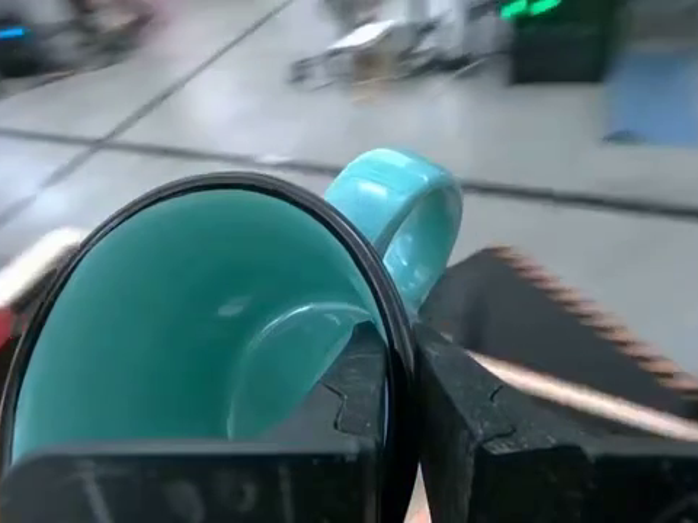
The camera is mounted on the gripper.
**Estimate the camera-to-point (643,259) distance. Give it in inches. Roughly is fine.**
51

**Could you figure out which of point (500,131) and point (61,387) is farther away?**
point (500,131)

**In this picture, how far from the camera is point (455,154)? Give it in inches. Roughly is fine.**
71

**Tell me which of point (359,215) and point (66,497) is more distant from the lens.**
point (359,215)

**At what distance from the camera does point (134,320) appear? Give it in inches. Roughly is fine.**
5

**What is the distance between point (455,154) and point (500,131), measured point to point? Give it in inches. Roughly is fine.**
9

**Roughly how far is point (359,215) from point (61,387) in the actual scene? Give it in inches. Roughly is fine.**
4

